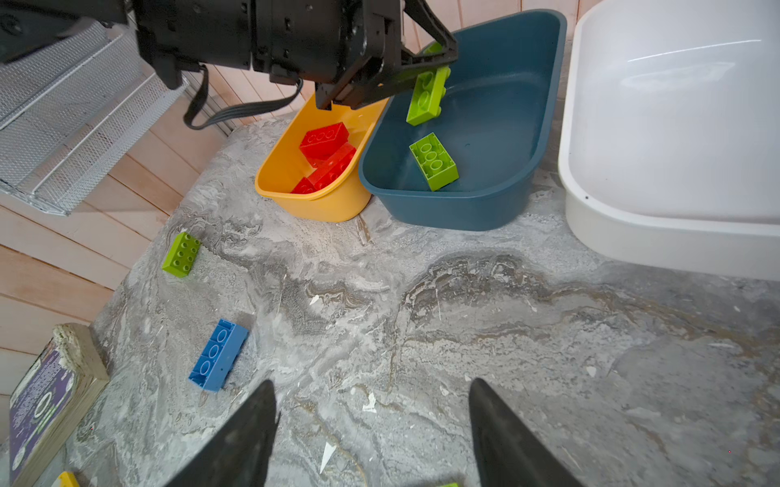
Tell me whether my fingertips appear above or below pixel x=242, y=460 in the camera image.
In the camera image, the fingertips are above pixel x=242, y=460.
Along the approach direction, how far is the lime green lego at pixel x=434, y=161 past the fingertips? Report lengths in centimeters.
24.3 cm ahead.
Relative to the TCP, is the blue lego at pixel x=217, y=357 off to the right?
no
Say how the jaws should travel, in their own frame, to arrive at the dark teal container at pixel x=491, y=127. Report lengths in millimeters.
Move 137 mm right, 55 mm up and 283 mm forward.
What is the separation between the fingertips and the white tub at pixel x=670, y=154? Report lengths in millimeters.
It's 298 mm.
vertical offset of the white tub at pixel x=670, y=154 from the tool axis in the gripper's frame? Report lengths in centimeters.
For the arm to point straight at the white tub at pixel x=670, y=154, its up/down shift in the end effector's frame is 4.7 cm up.
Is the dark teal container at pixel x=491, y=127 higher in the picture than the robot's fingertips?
Yes.
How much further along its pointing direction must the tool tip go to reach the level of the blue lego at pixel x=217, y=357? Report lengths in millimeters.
Around 146 mm forward.
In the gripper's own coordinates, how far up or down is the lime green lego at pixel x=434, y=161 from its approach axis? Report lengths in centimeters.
The TCP, moving up or down in the gripper's frame to center on the lime green lego at pixel x=434, y=161, needs to go 2.7 cm up.
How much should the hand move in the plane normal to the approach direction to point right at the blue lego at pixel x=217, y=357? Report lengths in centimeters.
To center the blue lego at pixel x=217, y=357 on the tool axis, the gripper moves 17.0 cm left and 15.0 cm down.
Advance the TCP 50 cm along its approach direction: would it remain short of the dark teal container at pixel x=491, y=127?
no
